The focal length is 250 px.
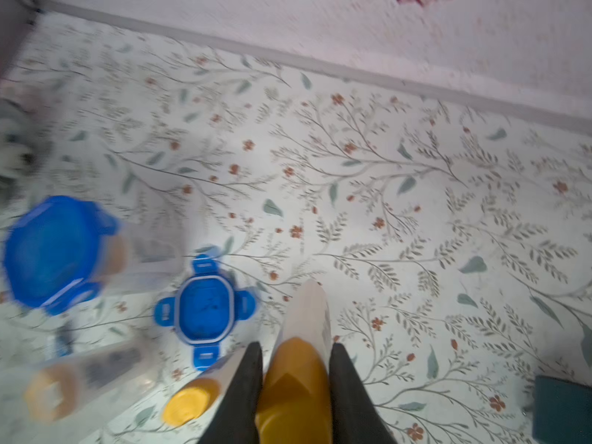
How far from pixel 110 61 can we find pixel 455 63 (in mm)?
568

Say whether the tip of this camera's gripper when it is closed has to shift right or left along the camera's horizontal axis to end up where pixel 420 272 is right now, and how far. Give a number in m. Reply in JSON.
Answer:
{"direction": "right", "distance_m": 0.154}

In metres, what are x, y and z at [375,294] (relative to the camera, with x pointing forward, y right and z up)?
(0.310, 0.099, -0.084)

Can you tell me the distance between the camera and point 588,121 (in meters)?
0.34

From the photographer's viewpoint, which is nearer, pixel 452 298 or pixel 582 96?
pixel 452 298

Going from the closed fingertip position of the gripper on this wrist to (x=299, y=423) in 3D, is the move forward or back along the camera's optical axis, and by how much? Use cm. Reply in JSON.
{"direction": "back", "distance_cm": 3.0}

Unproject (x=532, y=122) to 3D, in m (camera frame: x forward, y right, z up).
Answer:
(0.338, 0.325, 0.127)

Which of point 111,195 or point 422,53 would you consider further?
point 111,195

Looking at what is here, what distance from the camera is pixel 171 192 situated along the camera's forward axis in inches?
14.56

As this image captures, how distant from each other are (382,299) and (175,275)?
272mm

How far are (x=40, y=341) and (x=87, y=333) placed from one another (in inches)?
2.83

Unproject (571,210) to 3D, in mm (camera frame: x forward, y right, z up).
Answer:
(309, 345, 13)

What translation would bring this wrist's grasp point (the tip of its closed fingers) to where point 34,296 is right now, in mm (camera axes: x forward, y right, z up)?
(103, -211, -7)

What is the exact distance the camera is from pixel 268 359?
0.31 metres

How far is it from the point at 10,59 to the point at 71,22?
14.0 cm

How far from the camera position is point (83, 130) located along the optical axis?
41.4 cm

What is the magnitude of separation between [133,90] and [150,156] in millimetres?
126

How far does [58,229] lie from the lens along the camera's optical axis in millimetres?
209

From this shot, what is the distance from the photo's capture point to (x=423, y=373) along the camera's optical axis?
28.7 cm

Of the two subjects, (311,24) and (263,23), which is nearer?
(311,24)

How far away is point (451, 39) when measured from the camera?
321mm

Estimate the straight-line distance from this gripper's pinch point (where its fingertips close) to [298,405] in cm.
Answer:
2.9

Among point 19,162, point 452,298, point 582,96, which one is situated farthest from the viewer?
point 19,162

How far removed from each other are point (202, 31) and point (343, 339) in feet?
1.72

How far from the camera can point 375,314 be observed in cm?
30.5

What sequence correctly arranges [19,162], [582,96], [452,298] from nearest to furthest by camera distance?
[452,298], [582,96], [19,162]

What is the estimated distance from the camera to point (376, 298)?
1.012 ft
